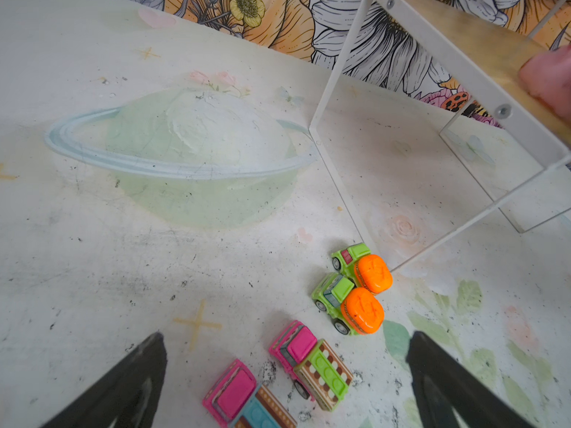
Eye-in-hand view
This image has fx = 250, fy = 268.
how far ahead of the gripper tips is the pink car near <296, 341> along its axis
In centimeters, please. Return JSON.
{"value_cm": 4.8}
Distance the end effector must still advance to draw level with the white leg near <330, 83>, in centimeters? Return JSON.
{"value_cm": 25.8}
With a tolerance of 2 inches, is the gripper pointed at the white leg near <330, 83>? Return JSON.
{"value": false}
